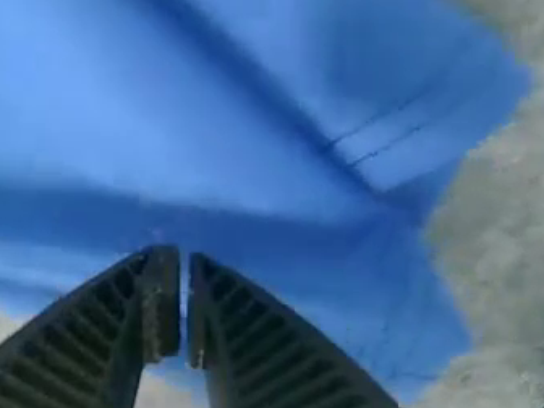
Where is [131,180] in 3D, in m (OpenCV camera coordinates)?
(-0.033, -0.006, 0.171)

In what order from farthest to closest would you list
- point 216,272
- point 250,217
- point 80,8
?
point 250,217
point 80,8
point 216,272

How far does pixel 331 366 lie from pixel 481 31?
0.094m

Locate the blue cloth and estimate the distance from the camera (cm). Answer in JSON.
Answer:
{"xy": [25, 34], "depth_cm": 15.3}

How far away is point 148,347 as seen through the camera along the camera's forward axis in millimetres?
121

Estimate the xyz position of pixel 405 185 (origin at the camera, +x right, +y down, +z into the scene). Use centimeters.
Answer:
(3.1, -0.4, 17.3)

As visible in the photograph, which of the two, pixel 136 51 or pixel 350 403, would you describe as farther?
pixel 136 51

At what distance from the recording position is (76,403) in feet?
0.306

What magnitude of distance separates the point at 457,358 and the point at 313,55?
4.14 inches

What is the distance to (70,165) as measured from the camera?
0.559 ft

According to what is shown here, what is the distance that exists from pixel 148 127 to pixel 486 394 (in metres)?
0.130

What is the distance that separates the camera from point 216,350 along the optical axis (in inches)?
4.28

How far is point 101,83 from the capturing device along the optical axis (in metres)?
0.158

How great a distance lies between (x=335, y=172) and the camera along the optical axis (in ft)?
0.552

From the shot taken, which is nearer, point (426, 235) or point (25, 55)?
point (25, 55)

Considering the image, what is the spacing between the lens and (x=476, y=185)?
18.6cm

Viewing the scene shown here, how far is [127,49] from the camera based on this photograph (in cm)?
15.4
